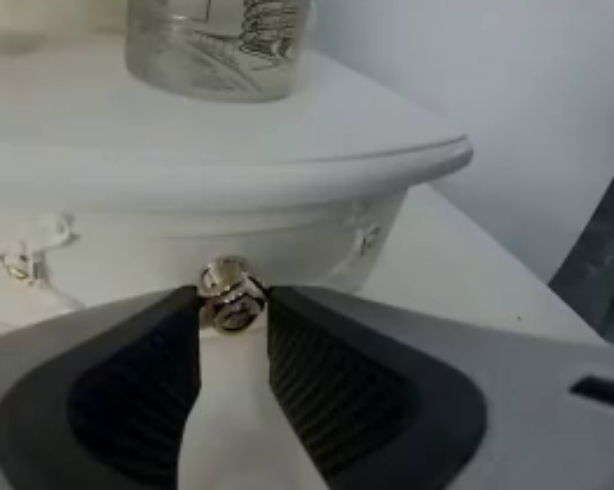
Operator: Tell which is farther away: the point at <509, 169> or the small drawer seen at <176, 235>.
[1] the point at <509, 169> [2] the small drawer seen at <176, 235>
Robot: 1
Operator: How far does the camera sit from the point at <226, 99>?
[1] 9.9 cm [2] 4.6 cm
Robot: 1
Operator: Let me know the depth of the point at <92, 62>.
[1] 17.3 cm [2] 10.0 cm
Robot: 2
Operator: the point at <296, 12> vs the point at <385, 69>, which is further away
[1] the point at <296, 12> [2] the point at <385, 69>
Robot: 2
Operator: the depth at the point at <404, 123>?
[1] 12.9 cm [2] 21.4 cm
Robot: 1
